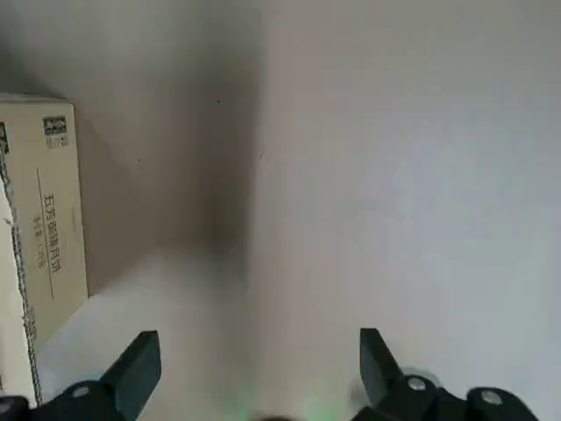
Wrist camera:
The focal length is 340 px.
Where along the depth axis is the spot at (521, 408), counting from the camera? 8.5 cm
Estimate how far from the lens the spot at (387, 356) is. 11.3 cm
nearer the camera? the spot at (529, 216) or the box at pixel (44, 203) the box at pixel (44, 203)
